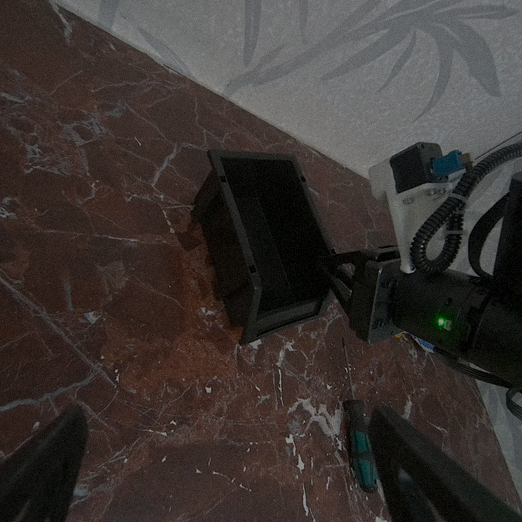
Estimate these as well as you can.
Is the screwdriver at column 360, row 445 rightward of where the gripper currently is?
Yes.
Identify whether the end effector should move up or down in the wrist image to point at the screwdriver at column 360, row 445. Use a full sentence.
In the gripper's camera frame, the direction toward the screwdriver at column 360, row 445 is down.
